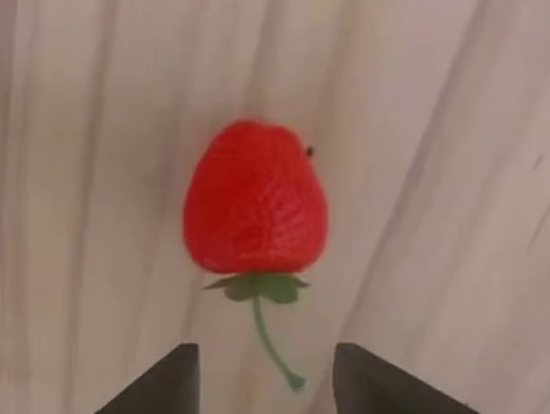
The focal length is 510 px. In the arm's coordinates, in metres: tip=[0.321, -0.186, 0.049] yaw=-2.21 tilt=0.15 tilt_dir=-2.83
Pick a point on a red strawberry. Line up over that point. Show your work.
Red strawberry: pixel (255, 207)
Going straight down, the gripper lands at: (248, 285)
Offset right in the image ≈ 0.000 m
Offset up in the image ≈ 0.025 m
Image right, in the arm's axes = (cos(yaw), sin(yaw)) = (cos(-2.21), sin(-2.21)) = (-0.597, -0.803)
Image up, in the arm's axes = (-sin(yaw), cos(yaw)) = (0.803, -0.597)
Move = offset right * image right + offset up * image up = 0.000 * (-0.597, -0.803) + 0.025 * (0.803, -0.597) = (0.020, -0.015) m
New position = tip + move = (0.321, -0.186) + (0.020, -0.015) = (0.341, -0.201) m
Length of the move = sqrt(0.020^2 + (-0.015)^2) = 0.025 m
Lined up already (within 0.02 m)? 0.025 >= 0.02, so no
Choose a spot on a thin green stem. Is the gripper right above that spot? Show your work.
Thin green stem: pixel (294, 378)
Going straight down, the gripper lands at: (248, 285)
Offset right in the image ≈ 0.024 m
Offset up in the image ≈ -0.057 m
Image right, in the arm's axes = (cos(yaw), sin(yaw)) = (cos(-2.21), sin(-2.21)) = (-0.597, -0.803)
Image up, in the arm's axes = (-sin(yaw), cos(yaw)) = (0.803, -0.597)
Move = offset right * image right + offset up * image up = 0.024 * (-0.597, -0.803) + (-0.057) * (0.803, -0.597) = (-0.060, 0.015) m
New position = tip + move = (0.321, -0.186) + (-0.060, 0.015) = (0.261, -0.171) m
Length of the move = sqrt((-0.060)^2 + 0.015^2) = 0.062 m
Lined up (within 0.02 m)? 0.062 >= 0.02, so no
